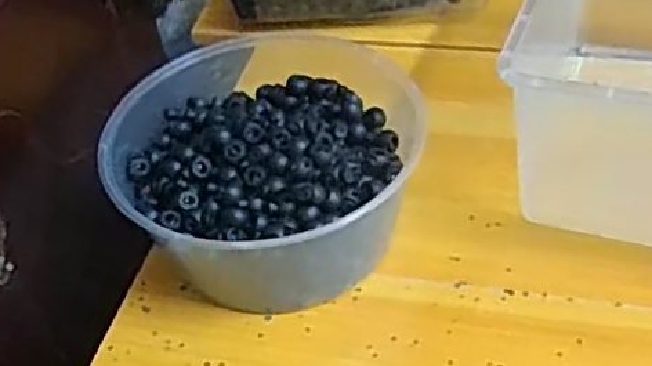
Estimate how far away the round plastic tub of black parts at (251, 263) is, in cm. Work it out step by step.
Endpoints: (97, 143), (425, 143)
Physical size ~ 25.4 cm
Size in pixels = 425 - 97 = 328 px
Focal length ~ 780 px
Depth = focal length * physical size / size in pixels = 780 * 25.4 / 328 = 60.4 cm
